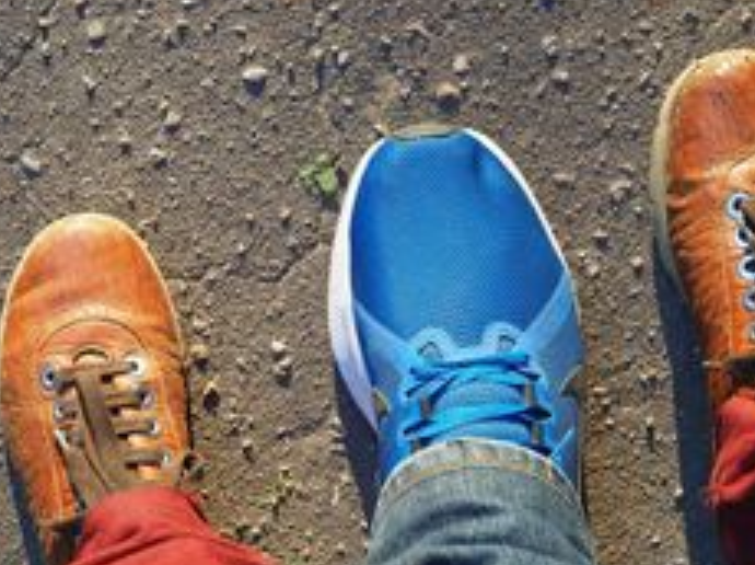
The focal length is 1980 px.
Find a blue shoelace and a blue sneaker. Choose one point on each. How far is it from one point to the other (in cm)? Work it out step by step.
Blue shoelace: pixel (487, 385), depth ≈ 90.1 cm
Blue sneaker: pixel (454, 303), depth ≈ 91.9 cm
Difference in the image plane ≈ 4.1 cm
Depth difference = 91.9 - 90.1 = 1.8 cm
Total distance = √(difference in the image plane² + depth difference²) = √(4.1² + 1.8²) = 4.5 cm
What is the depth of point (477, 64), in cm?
91.3
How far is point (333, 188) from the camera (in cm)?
92.1
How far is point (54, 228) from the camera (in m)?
0.92
